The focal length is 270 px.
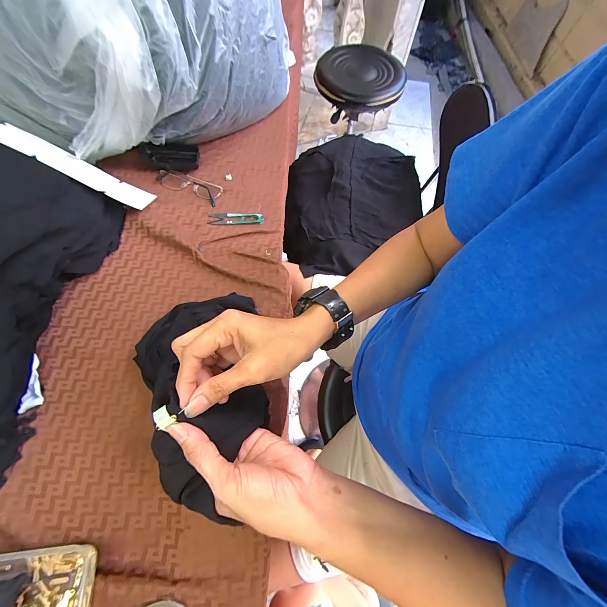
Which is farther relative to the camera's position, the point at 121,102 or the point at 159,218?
the point at 159,218

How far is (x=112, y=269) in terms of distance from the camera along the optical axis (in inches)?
18.13

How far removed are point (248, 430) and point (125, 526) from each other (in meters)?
0.236

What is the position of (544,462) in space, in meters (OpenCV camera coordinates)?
(0.168, 0.111, 0.190)

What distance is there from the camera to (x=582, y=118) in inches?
6.79

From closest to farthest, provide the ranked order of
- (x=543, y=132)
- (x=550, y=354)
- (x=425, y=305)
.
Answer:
1. (x=550, y=354)
2. (x=543, y=132)
3. (x=425, y=305)

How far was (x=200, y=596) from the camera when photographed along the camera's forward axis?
0.292 meters

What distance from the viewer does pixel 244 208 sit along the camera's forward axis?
0.519 metres

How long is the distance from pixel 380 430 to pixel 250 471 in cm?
25.5

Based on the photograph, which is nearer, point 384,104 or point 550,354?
point 550,354

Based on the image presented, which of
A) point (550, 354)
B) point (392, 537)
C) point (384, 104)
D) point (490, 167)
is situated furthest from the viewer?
point (384, 104)

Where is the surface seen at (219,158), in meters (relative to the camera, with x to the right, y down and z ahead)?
(-0.174, -0.299, 0.561)

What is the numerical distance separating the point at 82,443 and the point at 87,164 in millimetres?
453

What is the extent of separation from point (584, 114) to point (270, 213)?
422mm

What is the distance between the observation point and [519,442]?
20.1 cm

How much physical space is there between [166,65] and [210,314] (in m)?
0.360

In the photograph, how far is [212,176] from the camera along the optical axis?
54.3cm

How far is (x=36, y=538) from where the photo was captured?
0.320m

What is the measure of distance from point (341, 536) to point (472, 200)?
0.310 m

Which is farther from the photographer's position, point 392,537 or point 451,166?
point 451,166

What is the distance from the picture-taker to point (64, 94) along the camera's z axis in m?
0.407

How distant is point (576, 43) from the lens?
4.451 ft

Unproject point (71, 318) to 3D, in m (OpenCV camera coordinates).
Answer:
(-0.361, 0.023, 0.424)
